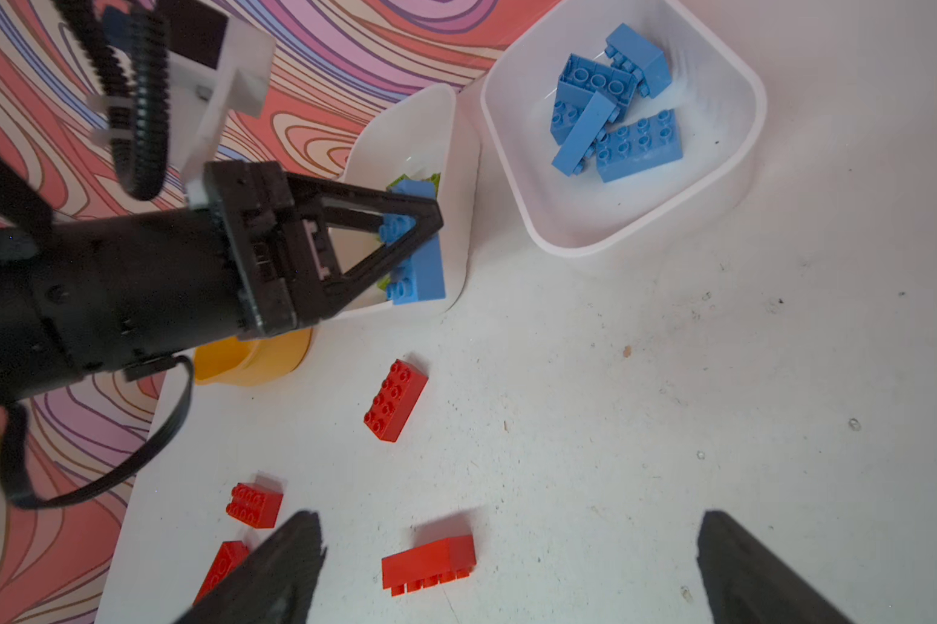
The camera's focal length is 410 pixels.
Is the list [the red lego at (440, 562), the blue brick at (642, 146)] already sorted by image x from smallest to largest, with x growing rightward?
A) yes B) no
A
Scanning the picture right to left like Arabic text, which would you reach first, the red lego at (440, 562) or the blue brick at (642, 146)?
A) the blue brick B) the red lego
A
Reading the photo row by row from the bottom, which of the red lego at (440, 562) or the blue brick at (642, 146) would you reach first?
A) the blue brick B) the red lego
B
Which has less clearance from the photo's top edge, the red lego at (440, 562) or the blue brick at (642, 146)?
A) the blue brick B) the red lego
A
